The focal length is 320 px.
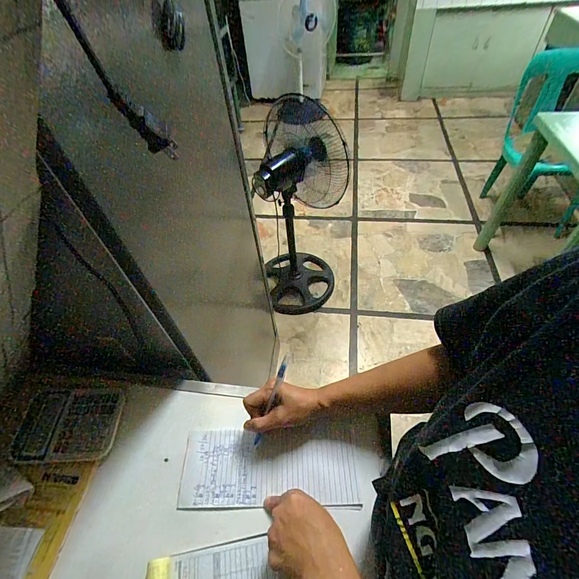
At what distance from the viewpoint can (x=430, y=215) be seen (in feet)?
7.466

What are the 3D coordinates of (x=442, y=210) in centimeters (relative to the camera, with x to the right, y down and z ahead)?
(110.3, -56.5, 230.1)

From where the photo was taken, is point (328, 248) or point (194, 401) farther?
point (328, 248)

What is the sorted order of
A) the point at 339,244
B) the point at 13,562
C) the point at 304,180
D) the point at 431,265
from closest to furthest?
the point at 13,562, the point at 304,180, the point at 431,265, the point at 339,244

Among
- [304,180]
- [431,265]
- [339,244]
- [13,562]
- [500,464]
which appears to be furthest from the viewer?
[339,244]

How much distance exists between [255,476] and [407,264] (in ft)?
5.747

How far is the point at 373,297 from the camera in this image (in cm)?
180.7

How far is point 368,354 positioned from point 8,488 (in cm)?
136.4

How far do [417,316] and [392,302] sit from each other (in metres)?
0.154

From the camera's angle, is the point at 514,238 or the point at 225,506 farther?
the point at 514,238

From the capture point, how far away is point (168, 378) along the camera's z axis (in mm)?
589

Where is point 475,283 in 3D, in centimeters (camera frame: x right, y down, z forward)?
(105.1, -3.6, 181.1)

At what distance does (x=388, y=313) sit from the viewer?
1717mm

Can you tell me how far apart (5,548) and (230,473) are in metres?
0.299

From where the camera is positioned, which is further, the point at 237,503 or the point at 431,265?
the point at 431,265

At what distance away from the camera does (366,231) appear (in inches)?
86.86

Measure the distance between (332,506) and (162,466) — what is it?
0.259 m

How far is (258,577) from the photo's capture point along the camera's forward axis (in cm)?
39.6

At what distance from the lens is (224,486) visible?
46.0 centimetres

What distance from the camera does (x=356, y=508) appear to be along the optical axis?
434mm

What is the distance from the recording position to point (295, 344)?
64.48 inches

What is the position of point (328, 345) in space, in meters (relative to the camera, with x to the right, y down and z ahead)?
(0.199, 0.281, 1.619)

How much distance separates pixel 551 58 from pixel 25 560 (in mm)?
2726
